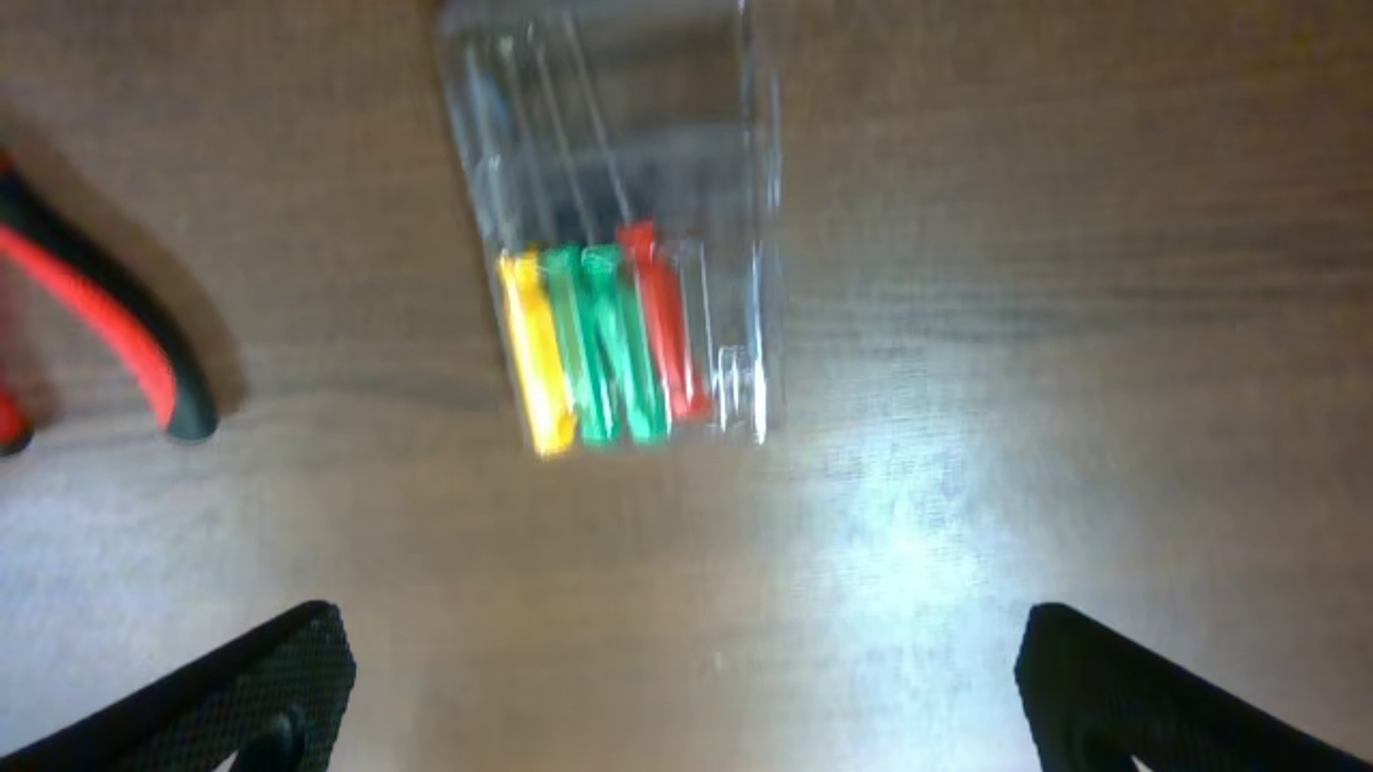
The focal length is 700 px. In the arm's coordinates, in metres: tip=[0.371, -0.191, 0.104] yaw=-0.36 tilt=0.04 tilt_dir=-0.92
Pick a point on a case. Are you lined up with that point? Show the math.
Case: pixel (612, 256)
Going straight down, the gripper lands at: (669, 345)
Error right in the picture ≈ -0.015 m
Error up in the picture ≈ 0.025 m
Picture right, in the arm's axes = (cos(yaw), sin(yaw)) = (cos(-0.36), sin(-0.36)) = (0.936, -0.352)
Picture up, in the arm's axes = (-sin(yaw), cos(yaw)) = (0.352, 0.936)
Move = error right × picture right + error up × picture up = -0.015 × (0.936, -0.352) + 0.025 × (0.352, 0.936) = (-0.005, 0.029) m
New position = tip + move = (0.371, -0.191) + (-0.005, 0.029) = (0.366, -0.162) m
Distance to move = √((-0.005)² + 0.029²) = 0.029 m
Lined up (within 0.02 m)? 0.029 ≥ 0.02, so no
